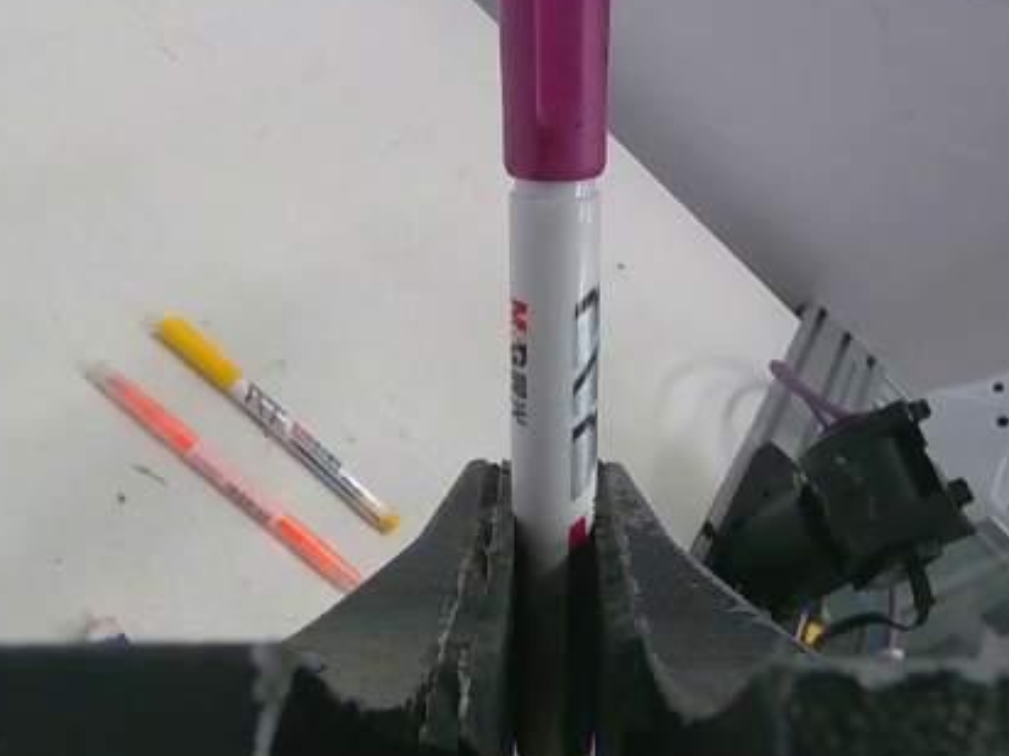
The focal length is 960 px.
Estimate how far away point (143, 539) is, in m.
0.38
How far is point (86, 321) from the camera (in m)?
0.42
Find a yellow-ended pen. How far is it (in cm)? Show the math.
Pixel: (177, 333)
Endpoints: (163, 321), (395, 524)
Span in the image = sqrt((395 - 163)**2 + (524 - 321)**2) = 308 px
Real span ~ 14.1 cm
Depth = focal length * real span / span in the image = 960 * 14.1 / 308 = 43.9 cm
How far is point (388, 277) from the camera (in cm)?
54.1
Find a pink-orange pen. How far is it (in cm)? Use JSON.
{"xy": [145, 409], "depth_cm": 40.8}
